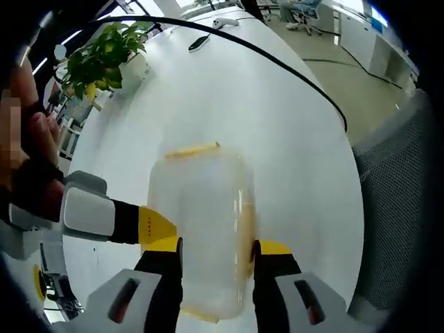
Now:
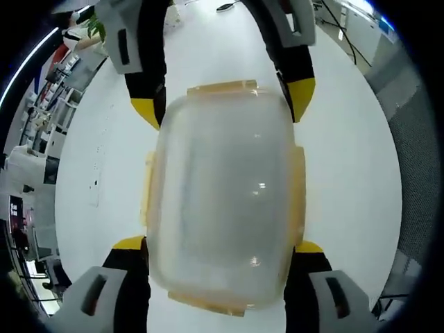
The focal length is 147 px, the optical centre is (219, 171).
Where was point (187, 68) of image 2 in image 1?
[142, 166]
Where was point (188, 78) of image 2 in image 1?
[142, 183]
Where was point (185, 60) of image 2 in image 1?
[142, 150]
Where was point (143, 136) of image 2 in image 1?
hidden
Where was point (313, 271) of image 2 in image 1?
on the gripper
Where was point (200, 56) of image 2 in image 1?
[152, 148]
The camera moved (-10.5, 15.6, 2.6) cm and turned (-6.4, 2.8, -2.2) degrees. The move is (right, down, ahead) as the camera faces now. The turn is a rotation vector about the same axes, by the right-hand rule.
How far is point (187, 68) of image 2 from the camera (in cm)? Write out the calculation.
In image 1: (142, 166)
Lens distortion: too large to triangulate
Depth ≈ 23.1 cm
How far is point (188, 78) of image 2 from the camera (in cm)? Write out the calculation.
In image 1: (142, 183)
Lens distortion: too large to triangulate
Depth ≈ 22.2 cm
